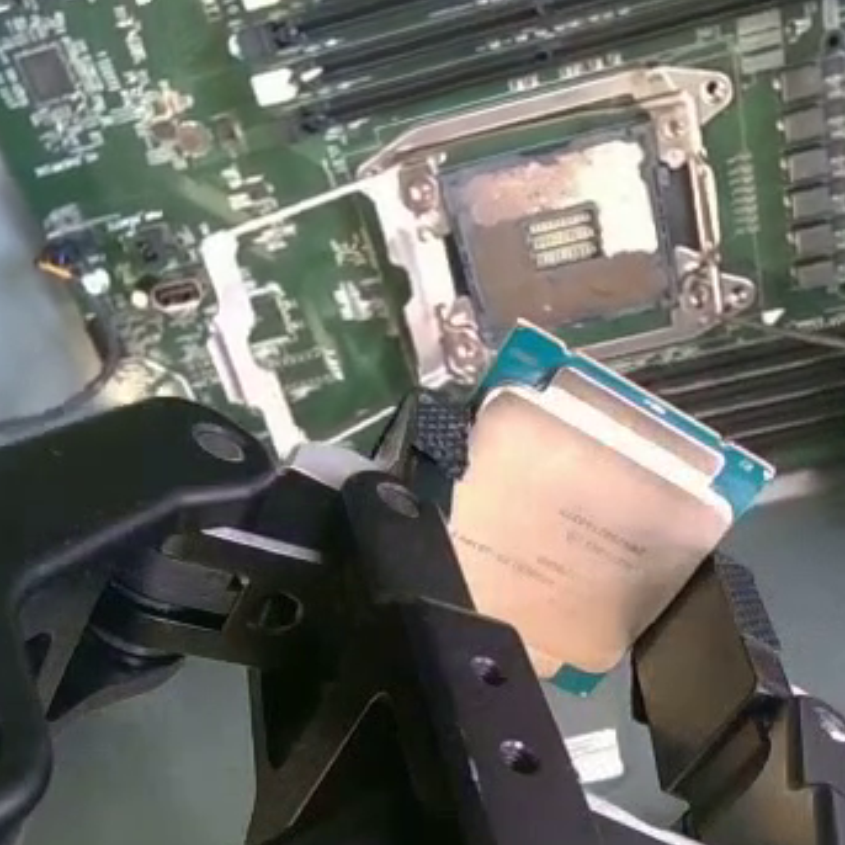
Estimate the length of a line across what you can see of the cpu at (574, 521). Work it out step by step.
Actual size: about 3.8 cm
Opposite edges: (466, 455), (680, 586)
Apparent size = sqrt((680 - 466)^2 + (586 - 455)^2) = 251 px
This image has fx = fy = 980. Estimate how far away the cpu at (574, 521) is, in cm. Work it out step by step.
Distance = focal length * actual size / apparent size = 980 * 3.8 / 251 = 14.8 cm
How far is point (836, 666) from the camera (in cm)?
24.9
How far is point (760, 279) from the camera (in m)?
0.28
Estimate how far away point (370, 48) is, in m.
0.24
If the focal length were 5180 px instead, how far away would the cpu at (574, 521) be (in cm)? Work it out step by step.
Distance = focal length * actual size / apparent size = 5180 * 3.8 / 251 = 78.4 cm
